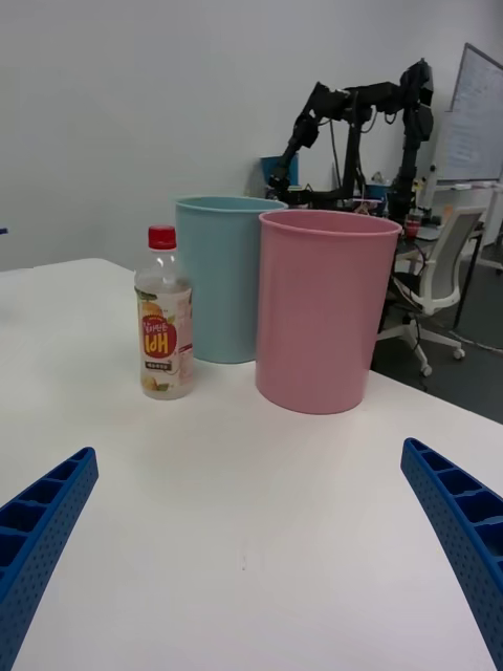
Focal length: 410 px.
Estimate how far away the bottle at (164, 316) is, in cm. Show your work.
Physical span ~ 20.8 cm
Edge pixels: (159, 227), (170, 398)
Apparent span = sqrt((170 - 159)**2 + (398 - 227)**2) = 171 px
Distance = focal length * physical span / apparent span = 410 * 20.8 / 171 = 49.9 cm
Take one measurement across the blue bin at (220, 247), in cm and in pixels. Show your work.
Physical span ~ 26.6 cm
Edge pixels: (231, 197), (231, 362)
Apparent span = 362 - 197 = 165 px
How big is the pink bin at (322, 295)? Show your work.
Physical span ~ 26.8 cm
Edge pixels: (319, 413), (331, 211)
Apparent span = sqrt((331 - 319)**2 + (413 - 211)**2) = 202 px
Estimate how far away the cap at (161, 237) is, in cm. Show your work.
Physical span ~ 2.9 cm
Edge pixels: (149, 237), (175, 237)
Apparent span = 175 - 149 = 26 px
Distance = focal length * physical span / apparent span = 410 * 2.9 / 26 = 45.7 cm
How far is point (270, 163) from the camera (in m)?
2.04
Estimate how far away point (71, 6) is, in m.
1.34
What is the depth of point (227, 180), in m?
2.04
